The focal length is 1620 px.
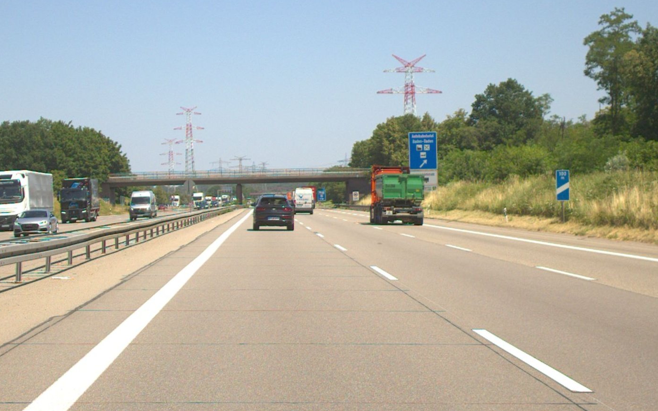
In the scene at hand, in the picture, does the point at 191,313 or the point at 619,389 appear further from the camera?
the point at 191,313

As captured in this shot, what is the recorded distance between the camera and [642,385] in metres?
13.4

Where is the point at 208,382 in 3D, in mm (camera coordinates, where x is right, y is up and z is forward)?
(-994, -1449, 13283)

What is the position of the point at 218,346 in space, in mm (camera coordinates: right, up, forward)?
(-1125, -1436, 16525)

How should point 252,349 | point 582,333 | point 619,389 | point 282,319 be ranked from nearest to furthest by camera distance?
point 619,389 < point 252,349 < point 582,333 < point 282,319

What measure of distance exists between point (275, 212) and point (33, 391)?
63.8 metres

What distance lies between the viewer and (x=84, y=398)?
12174mm

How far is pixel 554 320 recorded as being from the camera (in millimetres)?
20145

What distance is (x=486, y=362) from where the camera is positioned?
49.3ft

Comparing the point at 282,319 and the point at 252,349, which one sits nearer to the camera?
the point at 252,349

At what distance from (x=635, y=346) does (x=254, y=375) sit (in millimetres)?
4919

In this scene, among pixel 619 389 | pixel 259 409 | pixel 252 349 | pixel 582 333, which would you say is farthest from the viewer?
pixel 582 333

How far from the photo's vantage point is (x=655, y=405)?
12.0m

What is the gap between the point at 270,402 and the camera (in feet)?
39.2

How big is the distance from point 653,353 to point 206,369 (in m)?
4.72

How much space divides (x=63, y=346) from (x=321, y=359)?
2.83 m

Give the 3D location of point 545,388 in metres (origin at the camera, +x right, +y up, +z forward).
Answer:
(1.74, -1.46, 13.02)

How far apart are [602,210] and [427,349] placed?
2387 inches

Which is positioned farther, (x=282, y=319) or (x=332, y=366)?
(x=282, y=319)

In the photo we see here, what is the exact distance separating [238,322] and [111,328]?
1.66 m

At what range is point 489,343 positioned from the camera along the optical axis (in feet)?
56.0

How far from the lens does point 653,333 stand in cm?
1833

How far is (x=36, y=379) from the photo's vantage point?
13380 millimetres
